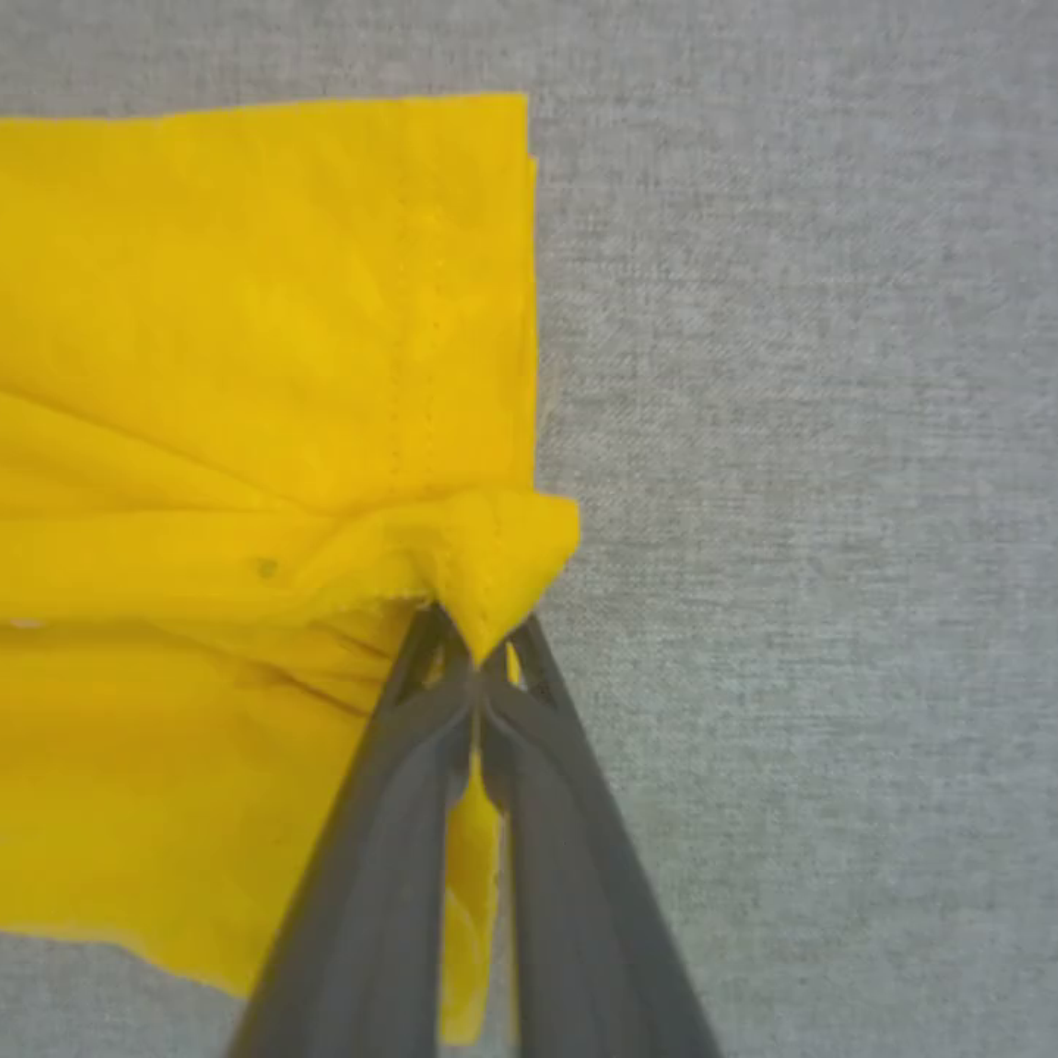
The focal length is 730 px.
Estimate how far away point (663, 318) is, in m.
0.106
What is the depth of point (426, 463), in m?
0.096
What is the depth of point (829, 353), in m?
0.106
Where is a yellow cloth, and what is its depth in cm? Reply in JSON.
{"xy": [11, 475], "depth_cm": 9.6}
